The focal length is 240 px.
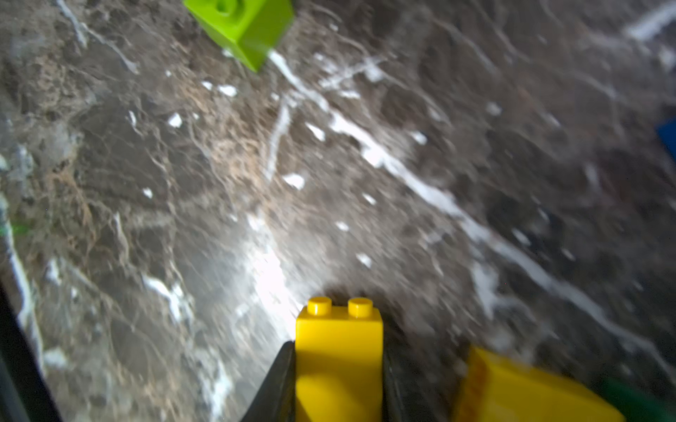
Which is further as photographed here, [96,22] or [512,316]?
[96,22]

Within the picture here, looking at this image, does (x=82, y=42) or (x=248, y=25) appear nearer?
(x=248, y=25)

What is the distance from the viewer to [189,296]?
4.50 inches

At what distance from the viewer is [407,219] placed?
0.101 metres

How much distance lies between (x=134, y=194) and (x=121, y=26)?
0.286 ft

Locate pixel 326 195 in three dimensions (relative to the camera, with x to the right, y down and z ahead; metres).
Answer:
(-0.003, -0.009, 0.107)

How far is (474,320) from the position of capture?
95mm

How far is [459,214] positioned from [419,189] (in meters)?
0.019

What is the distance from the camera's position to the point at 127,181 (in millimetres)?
123

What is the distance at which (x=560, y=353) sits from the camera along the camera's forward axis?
0.090m

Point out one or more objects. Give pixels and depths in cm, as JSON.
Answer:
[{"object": "marble table", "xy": [475, 163], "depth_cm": 9.8}, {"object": "small yellow studded plastic brick", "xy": [338, 350], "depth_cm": 8.2}]

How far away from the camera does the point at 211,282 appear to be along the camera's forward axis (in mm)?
113

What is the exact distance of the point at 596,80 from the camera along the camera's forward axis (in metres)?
0.093

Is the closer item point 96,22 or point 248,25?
point 248,25

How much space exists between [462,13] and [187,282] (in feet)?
0.554

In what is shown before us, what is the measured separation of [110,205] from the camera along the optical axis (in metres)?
0.124

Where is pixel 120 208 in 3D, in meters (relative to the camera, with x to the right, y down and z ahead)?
(-0.111, -0.004, 0.123)

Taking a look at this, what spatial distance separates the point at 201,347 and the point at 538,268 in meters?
0.149
